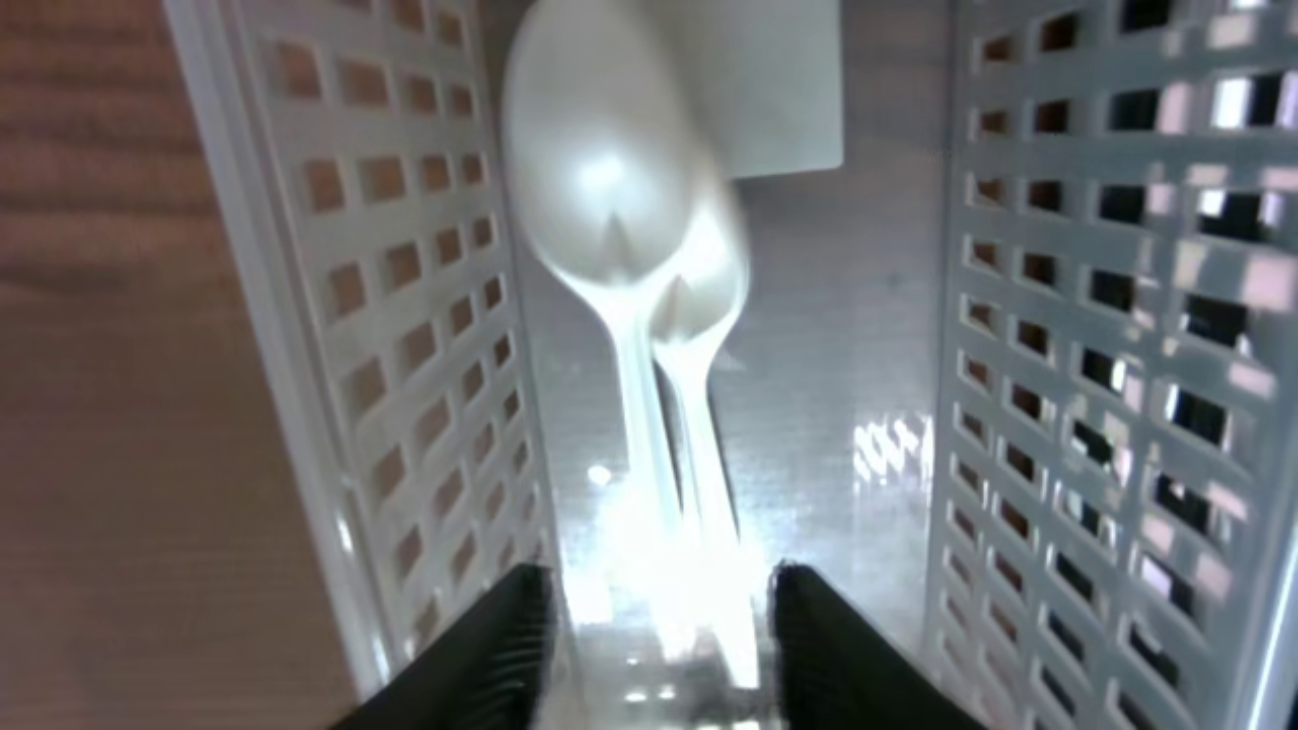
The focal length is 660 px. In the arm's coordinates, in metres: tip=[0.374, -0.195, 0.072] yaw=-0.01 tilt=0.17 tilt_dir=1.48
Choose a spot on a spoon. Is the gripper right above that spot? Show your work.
Spoon: pixel (696, 315)
Spot straight below the gripper: (647, 411)
Error right in the picture ≈ 0.011 m
Error up in the picture ≈ 0.027 m
Picture right, in the arm's axes = (cos(yaw), sin(yaw)) = (cos(-0.01), sin(-0.01)) = (1.000, -0.010)
Picture up, in the arm's axes = (-sin(yaw), cos(yaw)) = (0.010, 1.000)
Move = error right × picture right + error up × picture up = 0.011 × (1.000, -0.010) + 0.027 × (0.010, 1.000) = (0.011, 0.027) m
Goal = tip + move = (0.374, -0.195) + (0.011, 0.027) = (0.385, -0.168) m
Length of the move = √(0.011² + 0.027²) = 0.029 m
Lined up (within 0.02 m)? 0.029 ≥ 0.02, so no
